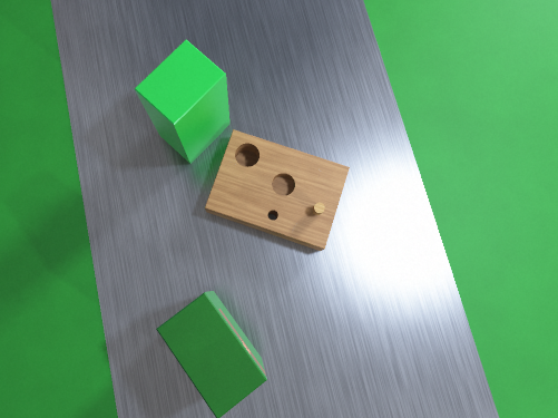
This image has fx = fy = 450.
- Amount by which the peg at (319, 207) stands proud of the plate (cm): 1.1 cm
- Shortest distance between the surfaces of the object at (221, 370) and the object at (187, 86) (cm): 11.1 cm
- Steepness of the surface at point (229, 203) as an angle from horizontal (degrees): 0 deg
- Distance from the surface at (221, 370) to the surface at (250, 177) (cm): 15.6 cm
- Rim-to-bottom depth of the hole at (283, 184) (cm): 1.0 cm
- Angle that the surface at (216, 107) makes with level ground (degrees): 90 deg
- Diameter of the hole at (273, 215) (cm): 0.8 cm
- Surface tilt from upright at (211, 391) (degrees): 90 deg
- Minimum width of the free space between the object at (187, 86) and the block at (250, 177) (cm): 1.1 cm
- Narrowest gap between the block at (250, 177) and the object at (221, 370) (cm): 6.0 cm
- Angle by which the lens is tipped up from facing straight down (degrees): 11 deg
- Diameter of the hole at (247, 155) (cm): 2.1 cm
